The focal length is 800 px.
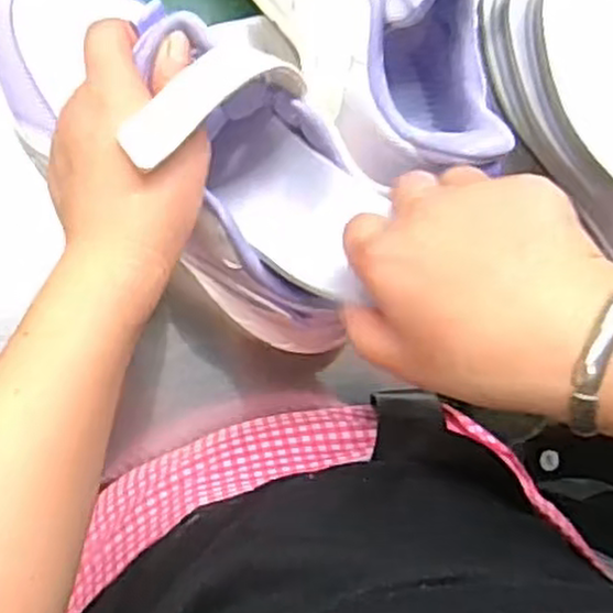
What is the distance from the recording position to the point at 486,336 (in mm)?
271

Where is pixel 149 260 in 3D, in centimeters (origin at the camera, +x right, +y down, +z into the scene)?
(-6.1, -1.7, 30.3)

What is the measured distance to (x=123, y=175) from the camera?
30.3 cm

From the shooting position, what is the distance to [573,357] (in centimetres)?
25.9

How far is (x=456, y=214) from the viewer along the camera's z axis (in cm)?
28.7

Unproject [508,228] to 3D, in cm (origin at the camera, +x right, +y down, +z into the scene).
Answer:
(6.6, -2.6, 28.3)

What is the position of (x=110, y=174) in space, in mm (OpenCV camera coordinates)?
(-77, -51, 304)

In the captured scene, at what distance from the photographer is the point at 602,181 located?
483 millimetres

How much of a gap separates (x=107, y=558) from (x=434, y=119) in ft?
0.971

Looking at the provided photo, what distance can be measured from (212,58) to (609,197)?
0.261 metres

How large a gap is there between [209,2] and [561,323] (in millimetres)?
326

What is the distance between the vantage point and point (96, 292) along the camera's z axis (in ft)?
0.960

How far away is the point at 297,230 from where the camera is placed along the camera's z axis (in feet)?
1.279

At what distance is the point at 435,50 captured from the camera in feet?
1.506

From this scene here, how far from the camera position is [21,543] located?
0.250 m
